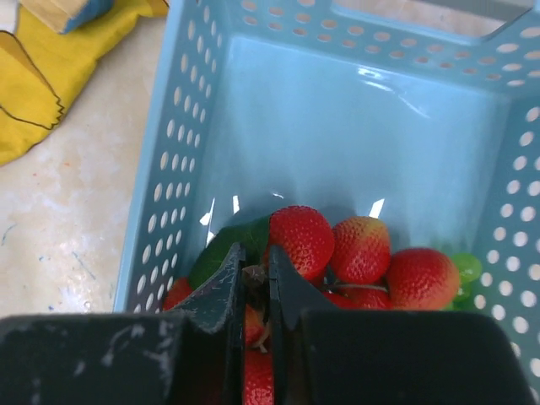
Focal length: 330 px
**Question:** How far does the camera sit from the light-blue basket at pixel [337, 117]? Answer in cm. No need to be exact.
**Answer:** 22 cm.

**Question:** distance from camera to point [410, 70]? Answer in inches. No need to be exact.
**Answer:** 8 in.

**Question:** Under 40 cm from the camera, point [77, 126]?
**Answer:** Yep.

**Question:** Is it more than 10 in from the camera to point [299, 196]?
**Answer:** Nope.

